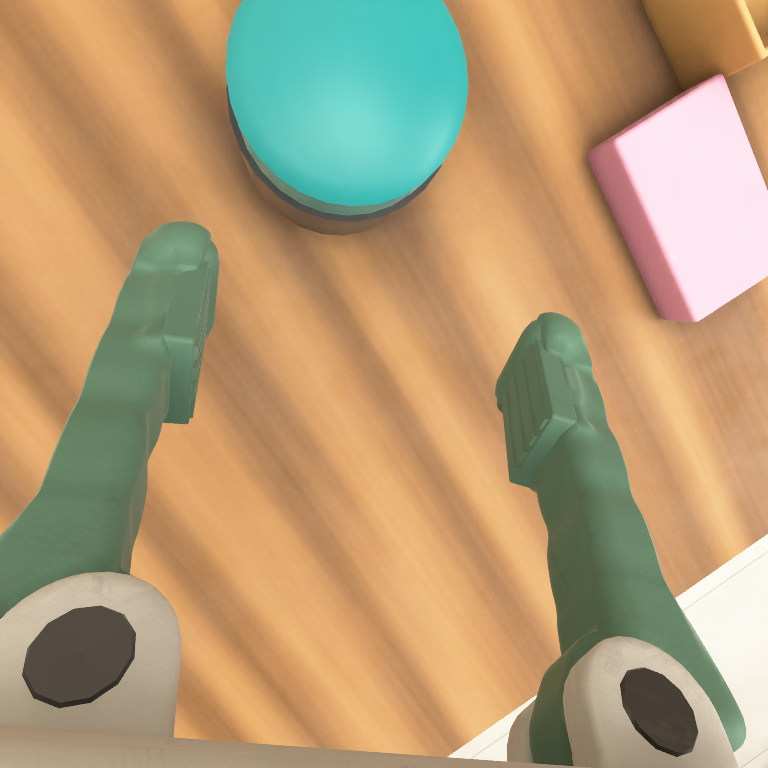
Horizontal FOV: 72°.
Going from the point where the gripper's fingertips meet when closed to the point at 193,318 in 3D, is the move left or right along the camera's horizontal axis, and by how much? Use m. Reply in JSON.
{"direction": "left", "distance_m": 0.032}

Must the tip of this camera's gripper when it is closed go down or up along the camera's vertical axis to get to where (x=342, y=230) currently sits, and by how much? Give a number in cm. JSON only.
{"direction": "up", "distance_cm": 4.0}

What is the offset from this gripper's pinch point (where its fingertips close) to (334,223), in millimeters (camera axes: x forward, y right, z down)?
(38, -13, -37)

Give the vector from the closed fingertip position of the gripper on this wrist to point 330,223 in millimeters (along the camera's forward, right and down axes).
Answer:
(38, -14, -37)

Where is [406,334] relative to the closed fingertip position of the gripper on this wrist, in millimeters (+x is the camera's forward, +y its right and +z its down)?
(82, 13, -5)

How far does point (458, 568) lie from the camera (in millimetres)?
238

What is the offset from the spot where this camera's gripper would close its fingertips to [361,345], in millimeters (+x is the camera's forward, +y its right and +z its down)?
(79, -6, 0)

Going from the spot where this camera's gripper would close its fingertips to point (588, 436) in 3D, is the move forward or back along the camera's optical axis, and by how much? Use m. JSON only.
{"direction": "back", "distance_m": 0.029}

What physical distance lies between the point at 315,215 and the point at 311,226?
28 millimetres

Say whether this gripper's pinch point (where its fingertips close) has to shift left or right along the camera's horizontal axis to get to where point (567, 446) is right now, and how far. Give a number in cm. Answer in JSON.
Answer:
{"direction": "right", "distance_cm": 4.0}

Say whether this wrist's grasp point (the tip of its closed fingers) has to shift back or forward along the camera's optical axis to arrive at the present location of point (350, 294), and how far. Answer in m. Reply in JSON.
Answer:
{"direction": "forward", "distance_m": 0.075}

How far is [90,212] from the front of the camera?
0.624 feet

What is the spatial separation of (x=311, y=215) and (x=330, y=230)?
0.026 metres

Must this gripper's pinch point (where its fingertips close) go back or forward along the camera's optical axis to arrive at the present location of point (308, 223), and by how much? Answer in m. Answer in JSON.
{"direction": "forward", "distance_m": 0.051}

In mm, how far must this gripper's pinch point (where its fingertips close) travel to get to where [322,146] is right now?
50

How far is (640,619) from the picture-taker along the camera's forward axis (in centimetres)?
7.5

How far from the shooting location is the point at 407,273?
21.2 cm

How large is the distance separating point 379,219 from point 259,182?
0.040 meters

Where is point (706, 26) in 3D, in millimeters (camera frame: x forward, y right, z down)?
(192, 117, -130)

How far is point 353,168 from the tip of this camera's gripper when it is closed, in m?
0.044
